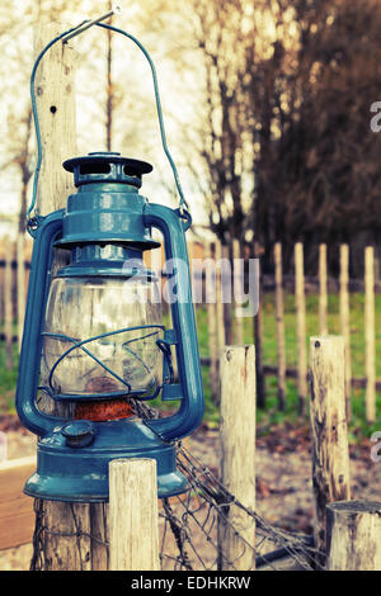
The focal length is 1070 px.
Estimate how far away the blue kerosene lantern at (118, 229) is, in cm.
76.7
